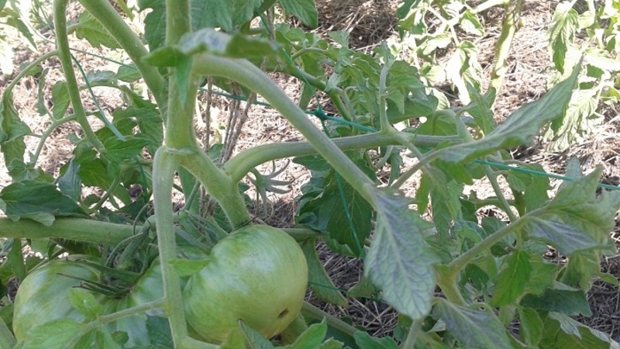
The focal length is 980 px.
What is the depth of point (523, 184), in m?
0.807
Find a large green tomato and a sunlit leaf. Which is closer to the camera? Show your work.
Large green tomato: pixel (248, 284), depth ≈ 63.0 cm
Sunlit leaf: pixel (519, 123), depth ≈ 56.0 cm
Depths: 56.0 < 63.0
Closer to the camera: sunlit leaf
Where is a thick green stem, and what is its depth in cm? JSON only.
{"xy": [305, 148], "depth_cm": 70.4}
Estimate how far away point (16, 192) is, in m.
0.747
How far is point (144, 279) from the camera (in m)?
0.709
